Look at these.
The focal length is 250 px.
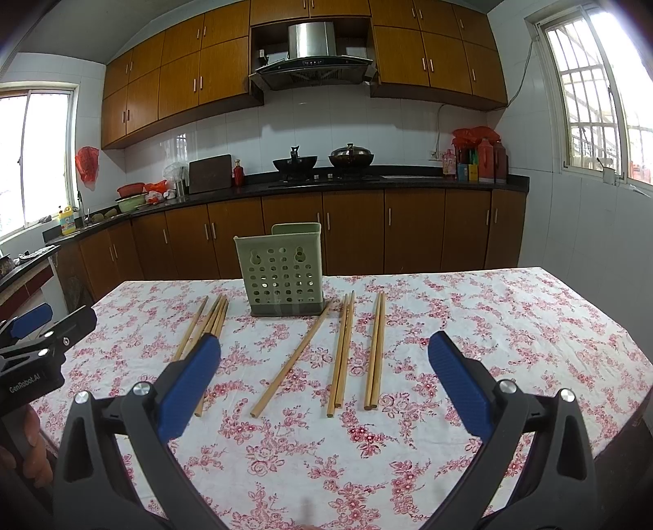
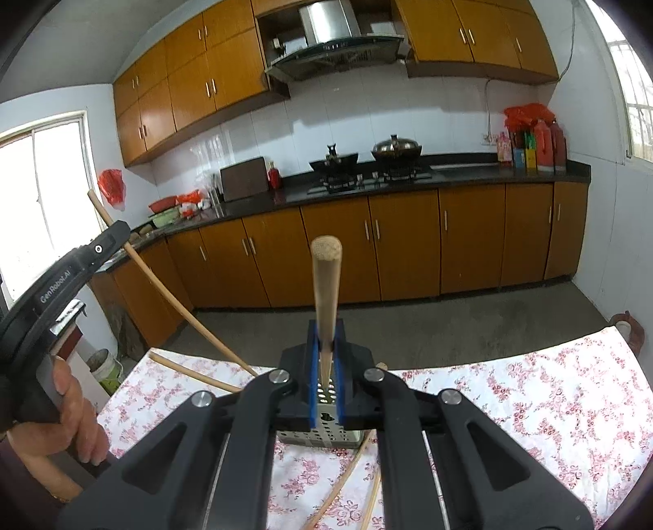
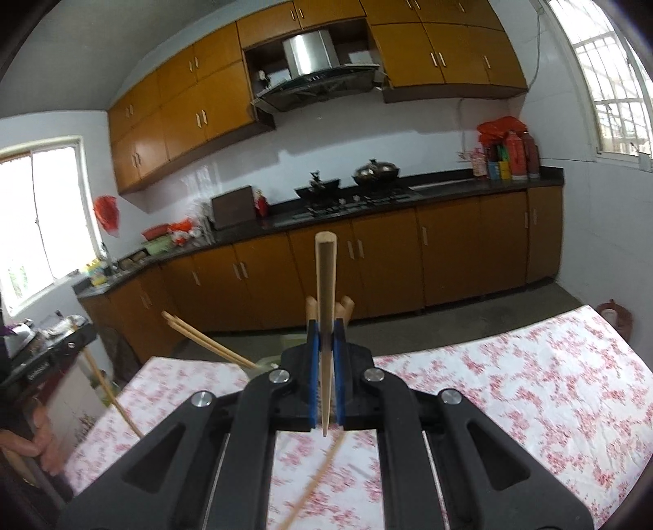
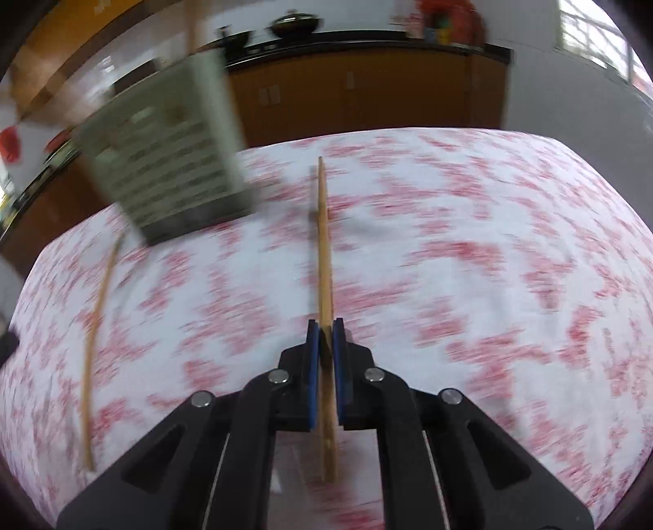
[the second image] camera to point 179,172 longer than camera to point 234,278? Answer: yes
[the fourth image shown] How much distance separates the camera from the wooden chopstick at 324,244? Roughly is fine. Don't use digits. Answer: seventeen centimetres
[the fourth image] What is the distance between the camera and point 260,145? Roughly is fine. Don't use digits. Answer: one hundred twenty-five centimetres
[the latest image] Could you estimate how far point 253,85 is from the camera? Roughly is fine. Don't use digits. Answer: ninety-eight centimetres
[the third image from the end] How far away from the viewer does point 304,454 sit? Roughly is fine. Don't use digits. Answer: thirty centimetres
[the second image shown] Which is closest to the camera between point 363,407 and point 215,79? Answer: point 363,407
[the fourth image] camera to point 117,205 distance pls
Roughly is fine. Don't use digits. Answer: seventeen centimetres
